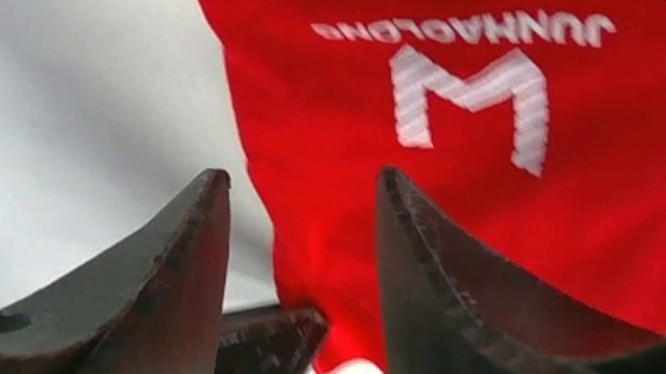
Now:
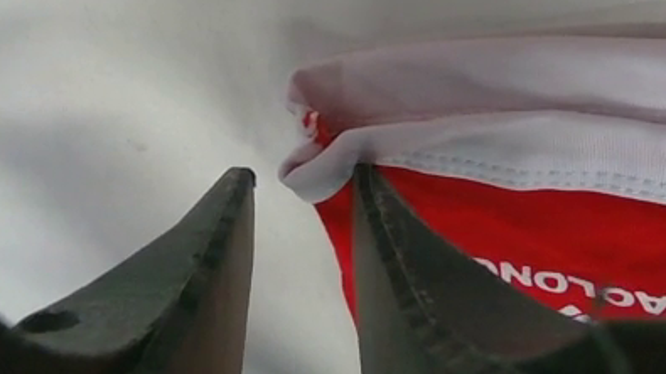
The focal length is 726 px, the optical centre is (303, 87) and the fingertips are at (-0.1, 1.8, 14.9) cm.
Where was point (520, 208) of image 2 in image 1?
out of view
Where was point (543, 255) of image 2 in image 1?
[369, 3]
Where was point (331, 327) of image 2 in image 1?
[207, 112]
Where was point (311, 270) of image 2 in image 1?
[186, 45]
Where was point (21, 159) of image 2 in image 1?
out of view
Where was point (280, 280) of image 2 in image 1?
[157, 60]
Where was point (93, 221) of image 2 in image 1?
[1, 30]
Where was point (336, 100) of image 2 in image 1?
out of view
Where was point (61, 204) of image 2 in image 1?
out of view
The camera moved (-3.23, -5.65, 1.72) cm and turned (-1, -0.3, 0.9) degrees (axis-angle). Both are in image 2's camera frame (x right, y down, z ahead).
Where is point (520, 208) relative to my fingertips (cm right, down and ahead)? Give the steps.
In image 1: out of view, so can't triangulate
Estimated depth ≈ 13.1 cm
Right of the camera = (x - centre x) × depth / focal length = (520 - 303) × 13.1 / 726 = 3.9 cm
Down from the camera = (y - centre y) × depth / focal length = (208 - 87) × 13.1 / 726 = 2.2 cm
Offset = (right, down, depth) - fingertips = (3.9, 2.2, 13.1) - (-0.1, 1.8, 14.9) = (4.0, 0.4, -1.8) cm
Would the fingertips close on that exact spot? maybe
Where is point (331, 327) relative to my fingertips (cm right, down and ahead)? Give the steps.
In image 1: (207, 112)
Lens distortion: small
Without the rotation = (207, 112) rotated by (1, 0.3, -0.9) degrees = (211, 101)
Disparity in y = 101 - 327 = -226 px
Pixels from centre = 101 - 87 = 14 px
Depth = (focal length × move down - pixels from centre × move ahead) / disparity = (726 × (-5.65) - 14 × 1.72) / (-226) = (-4101.9 - 24.08) / (-226) = -4125.98 / (-226) = 18.3 cm
Right of the camera = (x - centre x) × depth / focal length = (331 - 303) × 18.3 / 726 = 0.7 cm
Down from the camera = (y - centre y) × depth / focal length = (327 - 87) × 18.3 / 726 = 6.0 cm
Offset = (right, down, depth) - fingertips = (0.7, 6.0, 18.3) - (-0.1, 1.8, 14.9) = (0.8, 4.2, 3.4) cm
Would the fingertips close on that exact spot? no
